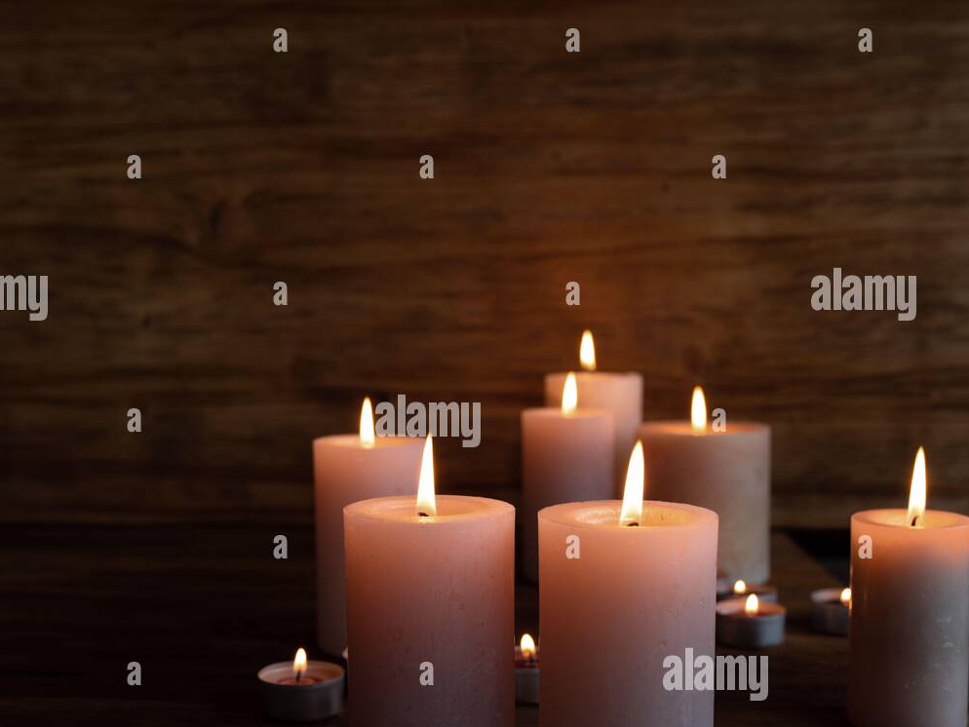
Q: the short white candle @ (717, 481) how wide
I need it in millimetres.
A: 73mm, roughly.
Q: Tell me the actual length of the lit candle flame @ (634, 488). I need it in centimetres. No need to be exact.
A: 3cm or so.
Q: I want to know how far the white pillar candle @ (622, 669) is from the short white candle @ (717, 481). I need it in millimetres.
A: Just about 409mm.
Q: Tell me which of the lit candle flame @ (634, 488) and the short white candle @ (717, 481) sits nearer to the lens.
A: The nearer one is the lit candle flame.
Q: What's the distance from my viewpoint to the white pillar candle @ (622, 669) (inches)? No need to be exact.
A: 25in.
